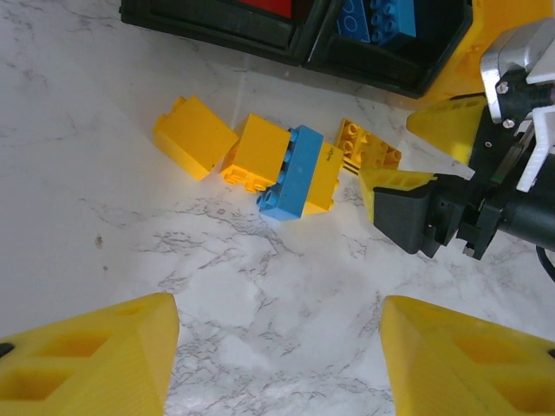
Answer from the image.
**If this photo were flipped top-to-bottom, on which side of centre would the yellow brick near (x=192, y=134) be: right or left?**
left

**In which direction, right or left, would the yellow brick near (x=192, y=134) travel across the frame if it were taken away from the middle?**
left

**Which way does the small blue brick near (x=394, y=22) travel if it's shoved inward, toward the photo's middle, right or left?**
left

